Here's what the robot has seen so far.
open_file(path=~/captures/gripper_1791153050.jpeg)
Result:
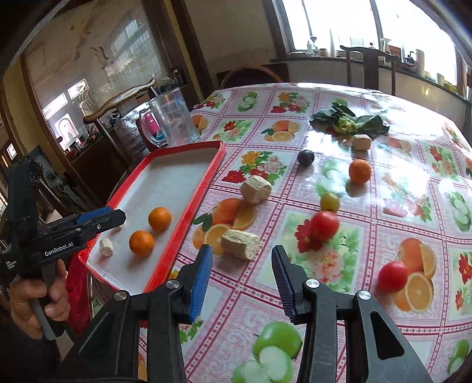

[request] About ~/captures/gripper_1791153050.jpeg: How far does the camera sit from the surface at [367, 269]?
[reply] 144 millimeters.
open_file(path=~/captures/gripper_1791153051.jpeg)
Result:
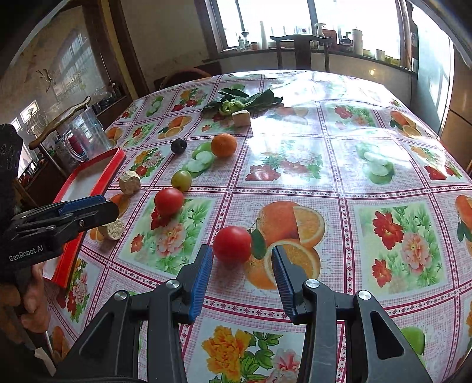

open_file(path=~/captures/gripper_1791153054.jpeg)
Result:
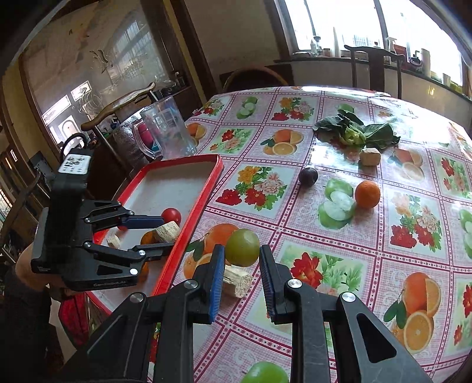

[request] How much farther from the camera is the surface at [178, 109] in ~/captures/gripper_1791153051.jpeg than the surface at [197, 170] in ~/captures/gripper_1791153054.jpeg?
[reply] 71 millimeters.
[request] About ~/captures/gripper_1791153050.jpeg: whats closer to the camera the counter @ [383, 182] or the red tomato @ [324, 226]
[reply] The red tomato.
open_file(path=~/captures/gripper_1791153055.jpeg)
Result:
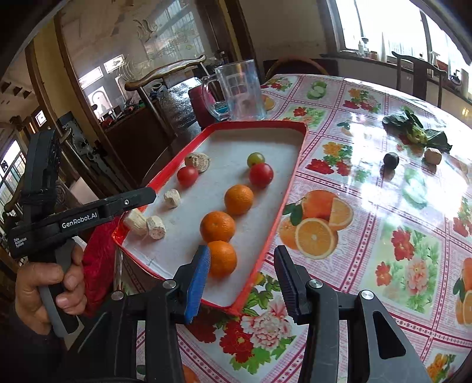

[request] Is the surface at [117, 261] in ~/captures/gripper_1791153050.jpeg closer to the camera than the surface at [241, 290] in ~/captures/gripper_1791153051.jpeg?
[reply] No.
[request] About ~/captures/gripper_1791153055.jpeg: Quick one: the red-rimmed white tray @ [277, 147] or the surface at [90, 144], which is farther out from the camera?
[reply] The surface at [90, 144].
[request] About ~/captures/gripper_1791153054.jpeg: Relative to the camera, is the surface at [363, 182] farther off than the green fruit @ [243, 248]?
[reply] Yes.
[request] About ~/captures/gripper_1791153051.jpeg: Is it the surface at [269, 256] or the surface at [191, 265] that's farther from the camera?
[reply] The surface at [269, 256].
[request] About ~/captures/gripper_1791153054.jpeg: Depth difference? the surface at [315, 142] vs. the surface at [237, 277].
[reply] 150 millimeters.
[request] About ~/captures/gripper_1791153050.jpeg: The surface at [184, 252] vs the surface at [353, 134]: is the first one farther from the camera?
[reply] No.
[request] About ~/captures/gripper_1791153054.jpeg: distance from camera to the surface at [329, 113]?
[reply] 336 millimeters.
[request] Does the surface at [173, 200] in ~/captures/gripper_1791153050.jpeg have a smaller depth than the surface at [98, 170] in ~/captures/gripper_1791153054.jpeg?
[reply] Yes.
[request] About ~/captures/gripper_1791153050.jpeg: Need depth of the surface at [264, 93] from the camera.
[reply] 443 millimeters.
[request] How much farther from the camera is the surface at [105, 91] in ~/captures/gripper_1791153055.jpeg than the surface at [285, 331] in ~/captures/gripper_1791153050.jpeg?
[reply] 2808 millimeters.
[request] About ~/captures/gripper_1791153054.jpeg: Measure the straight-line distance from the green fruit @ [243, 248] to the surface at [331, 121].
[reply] 333 millimeters.
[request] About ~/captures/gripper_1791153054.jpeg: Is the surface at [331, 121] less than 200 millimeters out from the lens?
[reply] No.
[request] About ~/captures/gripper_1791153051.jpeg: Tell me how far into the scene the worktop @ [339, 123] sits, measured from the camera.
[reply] 257 millimeters.
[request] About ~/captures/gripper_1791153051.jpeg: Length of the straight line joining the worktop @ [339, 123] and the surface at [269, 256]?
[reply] 256 millimeters.
